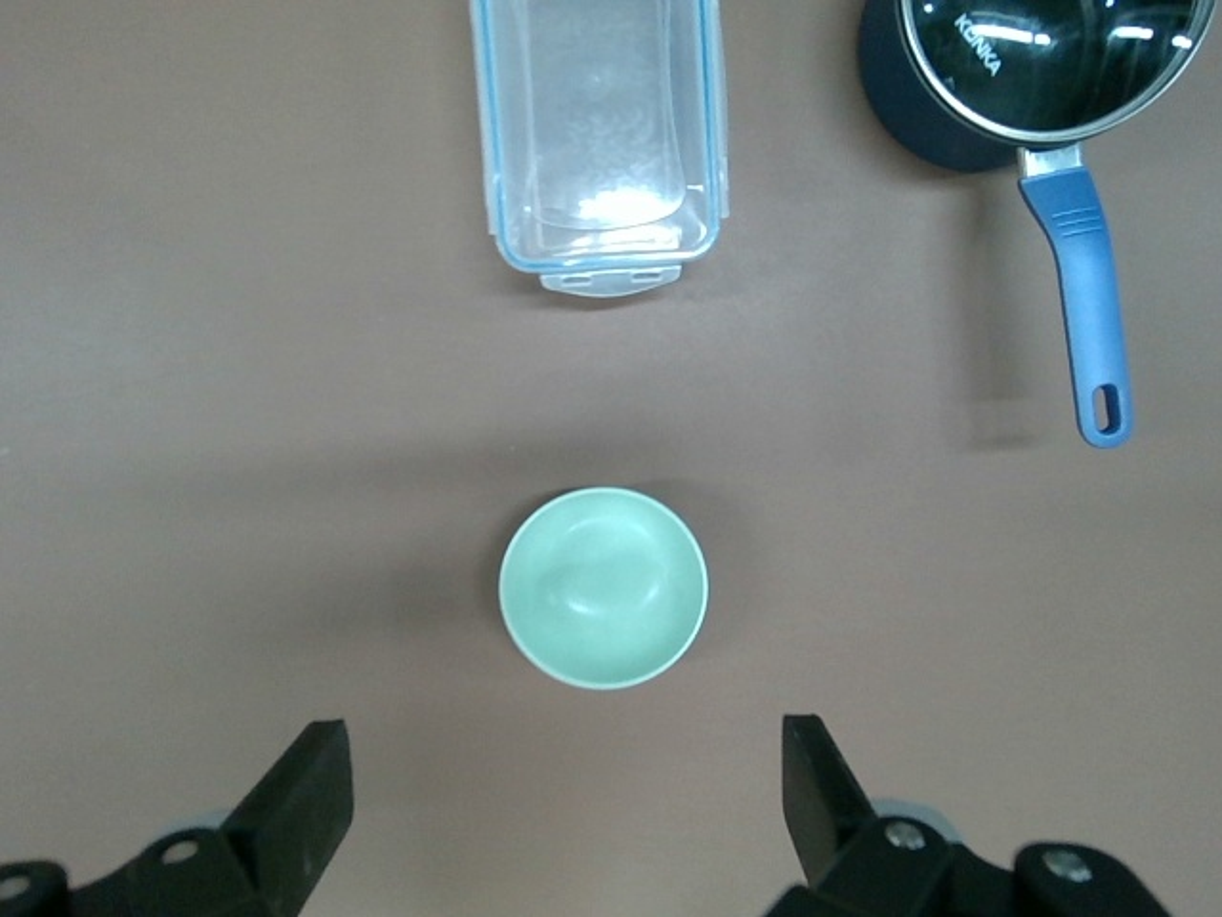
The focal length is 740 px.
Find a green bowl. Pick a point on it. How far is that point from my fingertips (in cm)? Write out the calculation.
Where the fingertips would meet: at (567, 730), depth ≈ 16.4 cm
Green bowl: at (602, 585), depth ≈ 52.0 cm
Forward = object depth − fingertip depth = 52.0 − 16.4 = 35.6 cm
Right of the fingertips ≈ 0.1 cm
Down from the fingertips ≈ 2.7 cm
Total distance = √(forward² + right² + down²) = √(35.6² + 0.1² + 2.7²) = 35.7 cm
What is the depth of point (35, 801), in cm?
54.7
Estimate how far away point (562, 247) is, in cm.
42.9
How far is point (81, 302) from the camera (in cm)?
49.8
